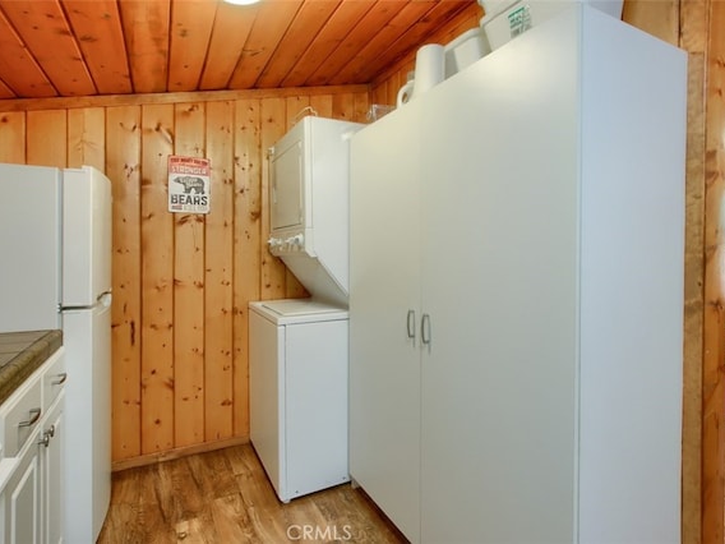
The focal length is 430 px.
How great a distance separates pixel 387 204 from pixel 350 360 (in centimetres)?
85

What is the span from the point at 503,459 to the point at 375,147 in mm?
1332

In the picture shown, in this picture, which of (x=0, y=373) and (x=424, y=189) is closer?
(x=0, y=373)

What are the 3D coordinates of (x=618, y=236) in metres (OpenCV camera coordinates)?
(0.66, -0.09, 1.09)

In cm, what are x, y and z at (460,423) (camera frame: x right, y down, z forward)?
(33, 51, 143)

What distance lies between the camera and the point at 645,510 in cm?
118

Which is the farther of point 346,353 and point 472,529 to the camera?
point 346,353

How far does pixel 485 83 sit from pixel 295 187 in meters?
1.21

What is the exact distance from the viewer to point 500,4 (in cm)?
136

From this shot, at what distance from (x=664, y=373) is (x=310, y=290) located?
1.91 m

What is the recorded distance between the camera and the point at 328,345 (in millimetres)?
2166

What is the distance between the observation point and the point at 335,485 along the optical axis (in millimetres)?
2232

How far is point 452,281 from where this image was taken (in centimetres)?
144

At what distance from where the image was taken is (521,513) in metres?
1.19

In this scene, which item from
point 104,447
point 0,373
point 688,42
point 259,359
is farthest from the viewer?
point 259,359

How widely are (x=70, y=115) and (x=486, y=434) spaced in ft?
8.40

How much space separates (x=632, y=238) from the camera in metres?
1.13

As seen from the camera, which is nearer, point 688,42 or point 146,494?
point 688,42

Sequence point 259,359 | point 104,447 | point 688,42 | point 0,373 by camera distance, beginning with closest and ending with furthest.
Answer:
point 0,373
point 688,42
point 104,447
point 259,359

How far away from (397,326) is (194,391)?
4.99 feet

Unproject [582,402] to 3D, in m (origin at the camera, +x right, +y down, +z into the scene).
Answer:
(0.54, 0.32, 1.04)

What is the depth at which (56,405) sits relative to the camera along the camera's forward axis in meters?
1.52

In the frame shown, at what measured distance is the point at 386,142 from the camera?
5.95ft
